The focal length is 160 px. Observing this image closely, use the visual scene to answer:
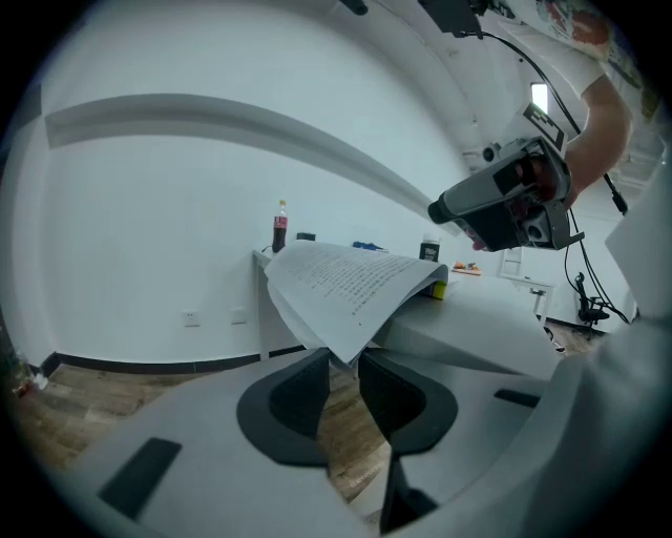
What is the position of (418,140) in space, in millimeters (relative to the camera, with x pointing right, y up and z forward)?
(841, 1392, 1328)

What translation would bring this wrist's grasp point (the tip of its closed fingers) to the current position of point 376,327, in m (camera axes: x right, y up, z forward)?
(0.018, 0.012, -0.003)

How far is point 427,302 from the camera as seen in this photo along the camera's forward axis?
0.160 metres

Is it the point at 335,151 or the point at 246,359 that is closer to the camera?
the point at 246,359

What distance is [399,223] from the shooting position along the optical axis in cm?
152.9

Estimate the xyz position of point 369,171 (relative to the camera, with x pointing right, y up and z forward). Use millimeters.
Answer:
(240, 814, 1189)

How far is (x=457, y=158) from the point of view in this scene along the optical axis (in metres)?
2.045

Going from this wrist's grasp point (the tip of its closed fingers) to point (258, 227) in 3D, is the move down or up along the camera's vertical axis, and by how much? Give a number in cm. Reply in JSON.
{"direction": "up", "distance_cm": 29.1}

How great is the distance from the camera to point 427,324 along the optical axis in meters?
0.108

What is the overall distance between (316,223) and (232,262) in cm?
56.6

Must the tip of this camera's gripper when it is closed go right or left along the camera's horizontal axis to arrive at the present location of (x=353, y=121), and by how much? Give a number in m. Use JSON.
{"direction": "right", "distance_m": 0.084}

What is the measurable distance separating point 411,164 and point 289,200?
47.68 inches

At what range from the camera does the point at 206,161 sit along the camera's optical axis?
588 mm

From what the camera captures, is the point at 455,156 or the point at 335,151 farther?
the point at 455,156

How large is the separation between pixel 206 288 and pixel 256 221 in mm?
464

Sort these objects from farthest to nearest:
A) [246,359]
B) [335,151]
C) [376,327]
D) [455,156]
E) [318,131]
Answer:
[455,156]
[335,151]
[246,359]
[318,131]
[376,327]

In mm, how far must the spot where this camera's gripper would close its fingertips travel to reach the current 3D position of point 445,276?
129

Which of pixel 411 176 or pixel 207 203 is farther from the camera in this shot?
pixel 411 176

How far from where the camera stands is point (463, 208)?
10.7cm

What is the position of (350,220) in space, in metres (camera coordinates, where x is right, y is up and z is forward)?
(0.076, 0.376, 1.175)

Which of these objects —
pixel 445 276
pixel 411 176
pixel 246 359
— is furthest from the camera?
pixel 411 176

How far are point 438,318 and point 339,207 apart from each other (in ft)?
3.630

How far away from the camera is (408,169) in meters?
1.275

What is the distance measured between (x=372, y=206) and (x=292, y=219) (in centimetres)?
70.4

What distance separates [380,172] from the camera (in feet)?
3.948

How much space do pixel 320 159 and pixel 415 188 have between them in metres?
0.966

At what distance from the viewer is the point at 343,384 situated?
0.889 m
